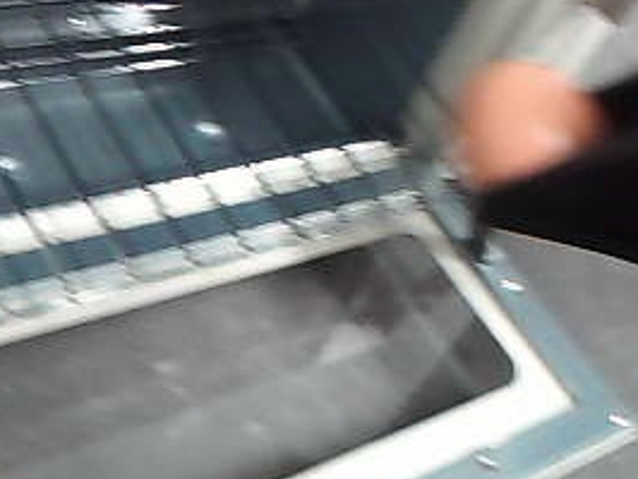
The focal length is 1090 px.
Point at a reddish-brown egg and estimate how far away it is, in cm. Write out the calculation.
Position in the image: (497, 144)
Endpoints: (459, 140), (582, 91)
Size in the image = √((582 − 459)² + (140 − 91)²) = 132 px
Actual size ≈ 4.6 cm
Distance = focal length × actual size ÷ size in the image = 1090 × 4.6 ÷ 132 = 38.0 cm
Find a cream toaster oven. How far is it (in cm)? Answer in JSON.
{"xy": [49, 80], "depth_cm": 48.5}
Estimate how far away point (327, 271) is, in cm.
51.4
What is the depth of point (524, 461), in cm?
43.0
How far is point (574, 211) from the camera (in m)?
0.367
